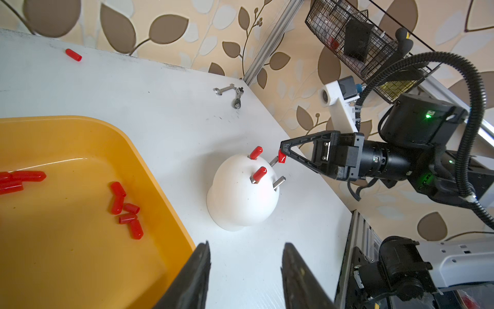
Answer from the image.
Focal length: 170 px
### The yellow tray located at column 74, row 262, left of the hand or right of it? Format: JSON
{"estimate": "left"}

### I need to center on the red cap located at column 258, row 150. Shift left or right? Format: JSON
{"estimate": "right"}

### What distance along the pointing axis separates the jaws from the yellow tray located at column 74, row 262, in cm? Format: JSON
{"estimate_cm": 5.1}

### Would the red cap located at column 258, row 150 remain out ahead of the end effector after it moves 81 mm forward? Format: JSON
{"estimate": true}

